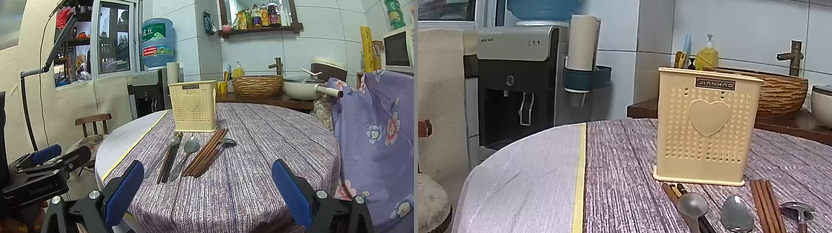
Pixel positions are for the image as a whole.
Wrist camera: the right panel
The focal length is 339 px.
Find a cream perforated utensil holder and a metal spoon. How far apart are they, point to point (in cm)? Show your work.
Cream perforated utensil holder: at (704, 127), depth ≈ 45.1 cm
Metal spoon: at (742, 232), depth ≈ 34.1 cm
Offset across the image ≈ 12.2 cm
Depth offset = 45.1 - 34.1 = 11.0 cm
Distance = sqrt(offset across the image^2 + depth offset^2) = sqrt(12.2^2 + 11.0^2) = 16.4 cm
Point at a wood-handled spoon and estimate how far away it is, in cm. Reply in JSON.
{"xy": [800, 221], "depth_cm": 34.9}
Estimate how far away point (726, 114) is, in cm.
44.5
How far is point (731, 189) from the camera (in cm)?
46.3
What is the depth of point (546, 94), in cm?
94.5
